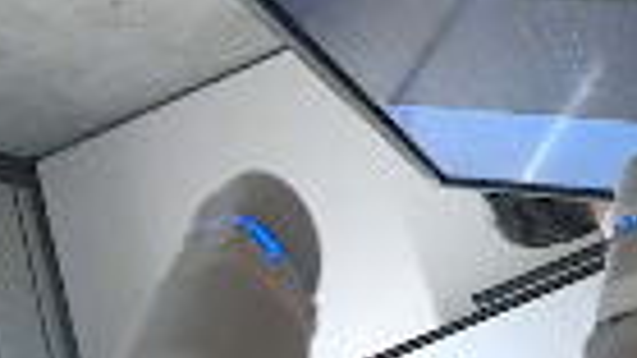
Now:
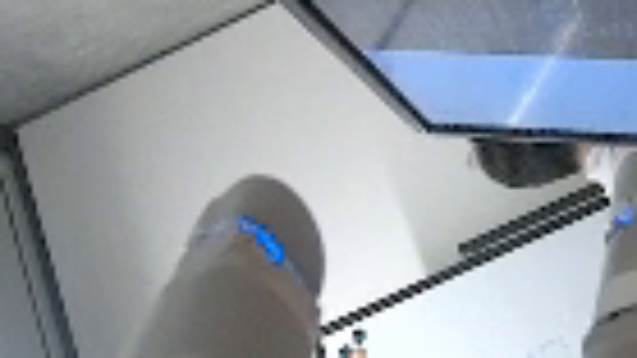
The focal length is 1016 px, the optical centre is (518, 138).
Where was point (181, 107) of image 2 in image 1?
[198, 146]
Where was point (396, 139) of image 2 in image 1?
[412, 192]
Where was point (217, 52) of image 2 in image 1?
[236, 94]
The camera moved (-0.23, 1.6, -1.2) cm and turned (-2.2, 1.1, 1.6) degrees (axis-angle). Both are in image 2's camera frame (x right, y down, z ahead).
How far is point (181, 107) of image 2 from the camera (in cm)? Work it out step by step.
Same point in image 1: (198, 146)
Lens distortion: small
Corrected for the turn = (198, 146) rotated by (2.2, -1.1, -1.6) degrees = (176, 116)
Shift in y = 116 - 107 = 9 px, too small to triangulate
Depth by eye ≈ 261.0 cm
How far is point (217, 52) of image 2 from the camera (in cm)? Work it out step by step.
Same point in image 1: (236, 94)
Lens distortion: small, but non-square pixels can throw off triangulation
Depth by eye ≈ 261.6 cm
